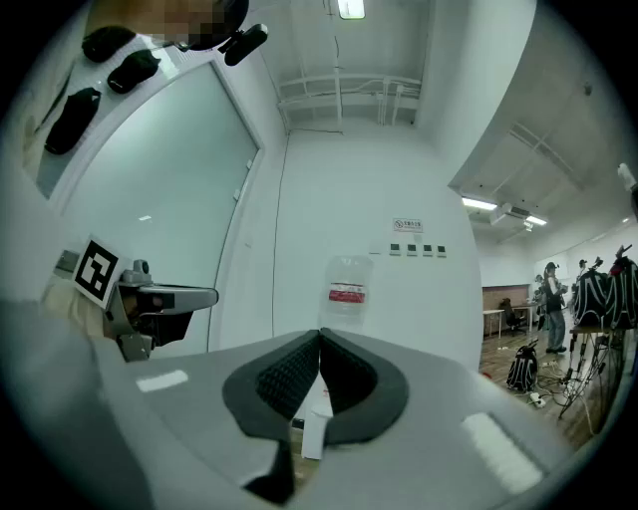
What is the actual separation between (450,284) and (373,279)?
655mm

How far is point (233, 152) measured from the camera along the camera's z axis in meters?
0.981

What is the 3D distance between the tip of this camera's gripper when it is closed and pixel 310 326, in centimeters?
100.3

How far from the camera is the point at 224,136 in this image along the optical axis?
0.863 metres

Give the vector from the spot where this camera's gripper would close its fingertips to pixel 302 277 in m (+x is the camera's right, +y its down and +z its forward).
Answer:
(-0.113, 0.129, 1.005)

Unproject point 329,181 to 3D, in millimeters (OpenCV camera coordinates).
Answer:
(106, -691, 1367)

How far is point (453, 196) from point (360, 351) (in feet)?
6.098

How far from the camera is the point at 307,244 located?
118.8 centimetres

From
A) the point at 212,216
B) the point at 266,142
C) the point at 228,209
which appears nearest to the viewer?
the point at 212,216

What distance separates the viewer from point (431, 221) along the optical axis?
3.697 ft

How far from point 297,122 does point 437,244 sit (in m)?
2.440

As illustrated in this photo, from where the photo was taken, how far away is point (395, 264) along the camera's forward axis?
105.8 centimetres

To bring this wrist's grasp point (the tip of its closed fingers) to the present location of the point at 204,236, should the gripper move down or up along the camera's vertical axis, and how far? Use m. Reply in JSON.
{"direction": "up", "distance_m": 0.159}

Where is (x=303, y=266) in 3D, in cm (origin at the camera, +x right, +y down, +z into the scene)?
(-11.4, 10.2, 113.8)

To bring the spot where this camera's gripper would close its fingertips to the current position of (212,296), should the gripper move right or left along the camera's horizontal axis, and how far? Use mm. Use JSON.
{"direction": "left", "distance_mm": 145}

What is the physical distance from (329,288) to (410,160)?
5.404 ft

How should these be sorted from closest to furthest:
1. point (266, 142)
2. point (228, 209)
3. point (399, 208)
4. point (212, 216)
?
point (212, 216)
point (228, 209)
point (399, 208)
point (266, 142)

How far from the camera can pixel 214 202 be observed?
0.881m

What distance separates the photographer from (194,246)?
756mm

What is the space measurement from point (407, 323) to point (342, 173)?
1.427 m

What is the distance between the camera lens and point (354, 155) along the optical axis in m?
1.457

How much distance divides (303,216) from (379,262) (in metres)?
0.728

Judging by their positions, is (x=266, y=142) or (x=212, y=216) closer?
(x=212, y=216)

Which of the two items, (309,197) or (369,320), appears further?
(309,197)

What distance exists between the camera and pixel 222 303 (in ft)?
2.989

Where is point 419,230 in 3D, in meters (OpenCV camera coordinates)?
(0.843, -0.190, 1.114)

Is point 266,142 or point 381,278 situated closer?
point 381,278
